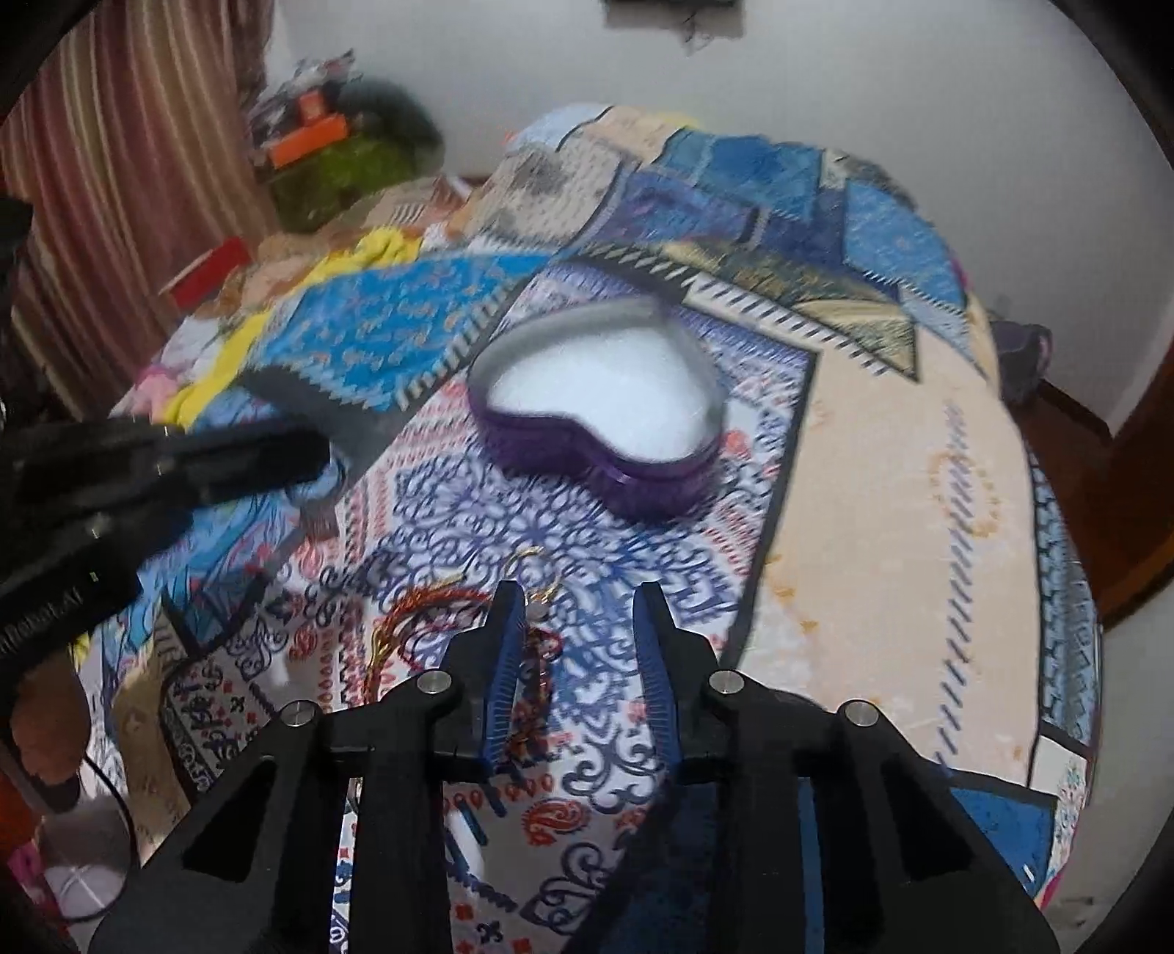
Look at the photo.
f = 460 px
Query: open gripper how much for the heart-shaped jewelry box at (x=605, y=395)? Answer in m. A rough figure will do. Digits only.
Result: 0.09
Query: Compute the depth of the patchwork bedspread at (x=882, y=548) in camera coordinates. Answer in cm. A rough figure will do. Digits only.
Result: 16
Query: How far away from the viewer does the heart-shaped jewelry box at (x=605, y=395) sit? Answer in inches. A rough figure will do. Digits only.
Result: 7
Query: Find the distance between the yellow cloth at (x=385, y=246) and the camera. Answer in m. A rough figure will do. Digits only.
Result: 0.59
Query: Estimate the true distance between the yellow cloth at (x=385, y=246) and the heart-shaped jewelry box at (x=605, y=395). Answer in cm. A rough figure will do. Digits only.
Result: 61
